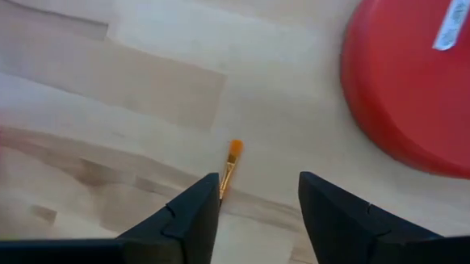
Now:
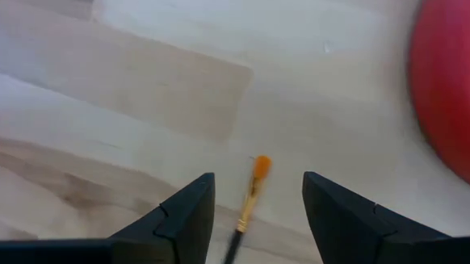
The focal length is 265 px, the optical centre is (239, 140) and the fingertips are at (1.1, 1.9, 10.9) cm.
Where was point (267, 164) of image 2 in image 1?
[240, 146]
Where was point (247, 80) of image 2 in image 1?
[222, 83]
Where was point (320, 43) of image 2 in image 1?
[276, 55]
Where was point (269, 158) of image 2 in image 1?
[241, 142]
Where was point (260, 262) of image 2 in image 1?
[236, 224]
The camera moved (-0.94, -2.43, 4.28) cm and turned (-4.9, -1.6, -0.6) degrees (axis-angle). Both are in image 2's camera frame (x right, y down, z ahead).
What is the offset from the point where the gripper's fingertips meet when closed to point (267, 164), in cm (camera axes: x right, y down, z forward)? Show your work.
Match in image 1: (240, 146)
Lens distortion: small
Without the rotation = (240, 146) rotated by (4.9, 1.6, 0.6) degrees = (247, 123)
Shift in y = 123 - 164 = -41 px
Pixels from centre = 123 - 140 = -17 px
Depth = (focal length · move down - pixels from centre · move ahead) / shift = (265 · (-2.43) - (-17) · 4.28) / (-41) = (-643.95 - (-72.76)) / (-41) = -571.19 / (-41) = 13.9 cm
Right of the camera = (x - centre x) · depth / focal length = (267 - 239) · 13.9 / 265 = 1.5 cm
Down from the camera = (y - centre y) · depth / focal length = (164 - 140) · 13.9 / 265 = 1.3 cm
Offset = (right, down, depth) - fingertips = (1.5, 1.3, 13.9) - (1.1, 1.9, 10.9) = (0.4, -0.6, 3.0) cm
Between the fingers? no
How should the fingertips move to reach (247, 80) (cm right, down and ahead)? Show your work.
Match in image 1: (222, 83)
Lens distortion: small
Without the rotation = (222, 83) rotated by (4.9, 1.6, 0.6) degrees = (230, 59)
Shift in y = 59 - 80 = -21 px
Pixels from centre = 59 - 140 = -81 px
Depth = (focal length · move down - pixels from centre · move ahead) / shift = (265 · (-2.43) - (-81) · 4.28) / (-21) = (-643.95 - (-346.68)) / (-21) = -297.27 / (-21) = 14.2 cm
Right of the camera = (x - centre x) · depth / focal length = (247 - 239) · 14.2 / 265 = 0.4 cm
Down from the camera = (y - centre y) · depth / focal length = (80 - 140) · 14.2 / 265 = -3.2 cm
Offset = (right, down, depth) - fingertips = (0.4, -3.2, 14.2) - (1.1, 1.9, 10.9) = (-0.7, -5.1, 3.3) cm
Between the fingers? no
